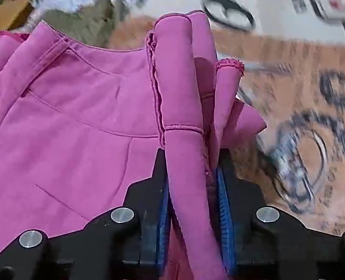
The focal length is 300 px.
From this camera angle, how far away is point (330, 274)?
2.62 inches

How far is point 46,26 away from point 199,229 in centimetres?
17.4

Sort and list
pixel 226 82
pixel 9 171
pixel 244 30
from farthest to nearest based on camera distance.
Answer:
pixel 244 30
pixel 9 171
pixel 226 82

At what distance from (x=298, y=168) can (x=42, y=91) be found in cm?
17.7

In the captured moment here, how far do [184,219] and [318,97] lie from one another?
149 mm

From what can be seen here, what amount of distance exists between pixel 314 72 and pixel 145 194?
0.571ft

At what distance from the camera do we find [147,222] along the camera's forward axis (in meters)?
0.08

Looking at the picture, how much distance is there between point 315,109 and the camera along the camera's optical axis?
0.19 meters

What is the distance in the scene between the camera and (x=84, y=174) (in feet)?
0.51

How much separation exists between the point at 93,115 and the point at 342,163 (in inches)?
6.29

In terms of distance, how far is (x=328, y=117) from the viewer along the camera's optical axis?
7.31 inches

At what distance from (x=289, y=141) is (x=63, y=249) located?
0.16 m

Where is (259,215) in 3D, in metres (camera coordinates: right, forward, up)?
(0.024, 0.080, -0.022)

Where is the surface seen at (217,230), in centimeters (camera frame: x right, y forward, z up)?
(1.5, 10.1, -3.2)

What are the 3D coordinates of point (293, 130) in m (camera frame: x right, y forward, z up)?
(0.083, 0.192, 0.005)

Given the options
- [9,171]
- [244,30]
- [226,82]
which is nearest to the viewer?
[226,82]

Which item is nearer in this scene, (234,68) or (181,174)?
(181,174)

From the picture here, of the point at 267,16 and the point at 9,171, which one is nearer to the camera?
the point at 9,171

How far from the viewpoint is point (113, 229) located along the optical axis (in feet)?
0.25

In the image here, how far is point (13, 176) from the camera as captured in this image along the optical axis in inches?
6.53

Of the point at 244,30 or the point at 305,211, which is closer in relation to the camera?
the point at 305,211

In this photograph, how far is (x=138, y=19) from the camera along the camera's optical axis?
0.29 metres

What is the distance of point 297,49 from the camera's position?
0.23 metres
